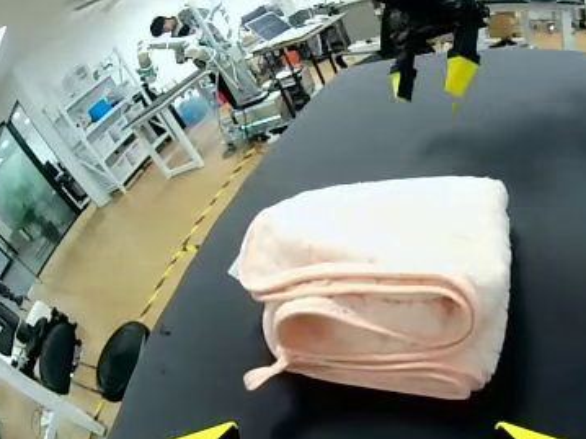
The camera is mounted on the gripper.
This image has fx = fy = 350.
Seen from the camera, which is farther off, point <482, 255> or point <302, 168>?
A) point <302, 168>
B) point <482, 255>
A
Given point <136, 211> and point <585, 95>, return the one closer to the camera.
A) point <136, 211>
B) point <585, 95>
B
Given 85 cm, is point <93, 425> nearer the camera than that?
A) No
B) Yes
A
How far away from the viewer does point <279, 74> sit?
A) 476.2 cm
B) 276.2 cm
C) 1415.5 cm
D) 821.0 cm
B
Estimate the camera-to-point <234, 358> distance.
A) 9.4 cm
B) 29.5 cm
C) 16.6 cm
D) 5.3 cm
B
